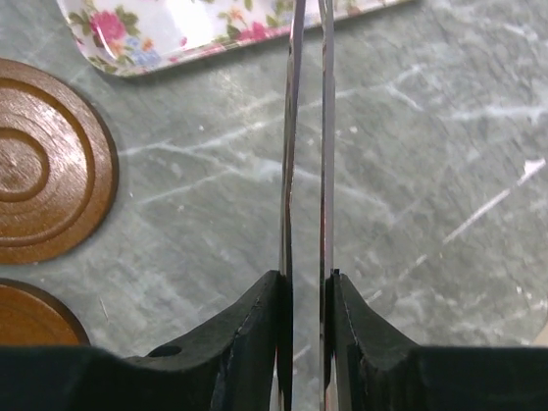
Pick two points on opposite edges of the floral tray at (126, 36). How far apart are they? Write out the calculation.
True span ≈ 10.3 cm
Edges: (74, 38), (271, 38)
Apparent span = 271 − 74 = 197 px
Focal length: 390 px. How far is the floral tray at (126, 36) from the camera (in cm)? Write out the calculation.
Depth = focal length × true span / apparent span = 390 × 10.3 / 197 = 20.4 cm
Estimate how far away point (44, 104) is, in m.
0.206
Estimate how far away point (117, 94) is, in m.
0.222
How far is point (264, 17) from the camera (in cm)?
22.8
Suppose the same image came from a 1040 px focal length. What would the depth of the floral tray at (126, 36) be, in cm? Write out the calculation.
Depth = focal length × true span / apparent span = 1040 × 10.3 / 197 = 54.4 cm
